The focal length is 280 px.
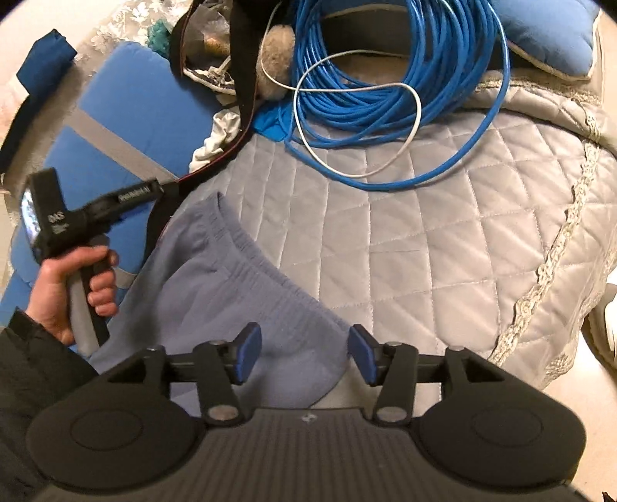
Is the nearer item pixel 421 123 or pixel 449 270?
pixel 449 270

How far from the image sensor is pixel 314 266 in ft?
0.800

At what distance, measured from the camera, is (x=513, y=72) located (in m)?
0.173

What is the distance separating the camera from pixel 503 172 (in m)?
0.176

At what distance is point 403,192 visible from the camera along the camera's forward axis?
22.3 cm

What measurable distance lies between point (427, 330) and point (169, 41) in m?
0.571

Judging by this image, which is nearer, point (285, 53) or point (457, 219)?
point (457, 219)

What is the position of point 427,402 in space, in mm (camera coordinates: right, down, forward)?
(73, 85, 145)

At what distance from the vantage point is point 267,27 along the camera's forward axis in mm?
321

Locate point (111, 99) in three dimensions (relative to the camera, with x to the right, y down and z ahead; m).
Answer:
(-0.364, -0.299, 0.378)

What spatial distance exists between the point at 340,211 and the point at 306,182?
0.069m

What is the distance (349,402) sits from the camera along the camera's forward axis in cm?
17.5

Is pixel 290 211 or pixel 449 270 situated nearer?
pixel 449 270

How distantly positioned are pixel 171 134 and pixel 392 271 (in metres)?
0.453

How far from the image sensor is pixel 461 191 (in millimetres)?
191

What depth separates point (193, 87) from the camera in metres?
0.425

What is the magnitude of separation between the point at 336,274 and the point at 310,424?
0.581ft

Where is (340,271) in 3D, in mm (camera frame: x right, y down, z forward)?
(27, 9, 226)

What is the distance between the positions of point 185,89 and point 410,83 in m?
0.410

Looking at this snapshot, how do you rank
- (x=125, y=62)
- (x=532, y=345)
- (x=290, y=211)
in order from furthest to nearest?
1. (x=125, y=62)
2. (x=290, y=211)
3. (x=532, y=345)

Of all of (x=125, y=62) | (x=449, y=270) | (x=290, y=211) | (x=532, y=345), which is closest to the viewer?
(x=532, y=345)

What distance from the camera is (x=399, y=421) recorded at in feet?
0.172

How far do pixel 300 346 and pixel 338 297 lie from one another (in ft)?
0.153
